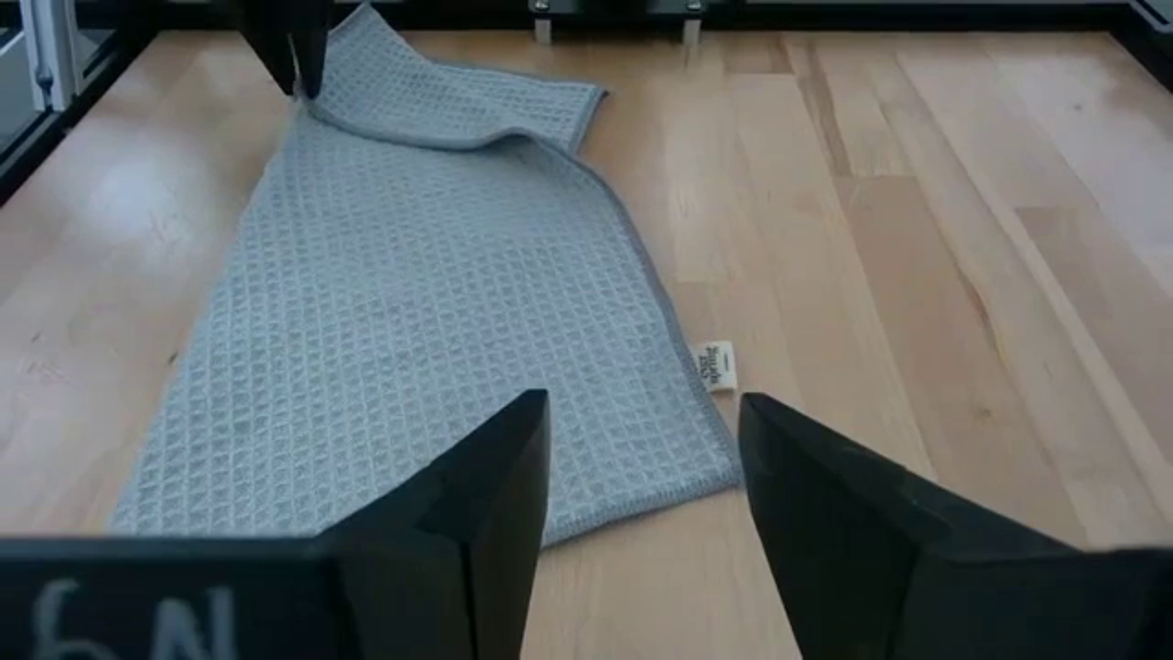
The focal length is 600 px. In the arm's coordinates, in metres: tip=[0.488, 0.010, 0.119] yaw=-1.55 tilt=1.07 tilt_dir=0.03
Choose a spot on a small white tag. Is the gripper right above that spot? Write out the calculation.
Small white tag: pixel (721, 363)
Spot straight below the gripper: (618, 618)
Error right in the picture ≈ 0.048 m
Error up in the picture ≈ 0.104 m
Picture right, in the arm's axes = (cos(yaw), sin(yaw)) = (cos(-1.55), sin(-1.55)) = (0.021, -1.000)
Picture up, in the arm's axes = (-sin(yaw), cos(yaw)) = (1.000, 0.021)
Move = error right × picture right + error up × picture up = 0.048 × (0.021, -1.000) + 0.104 × (1.000, 0.021) = (0.105, -0.046) m
Goal = tip + move = (0.488, 0.010) + (0.105, -0.046) = (0.593, -0.036) m
Distance to move = √(0.105² + (-0.046)²) = 0.115 m
Lined up (within 0.02 m)? 0.115 ≥ 0.02, so no
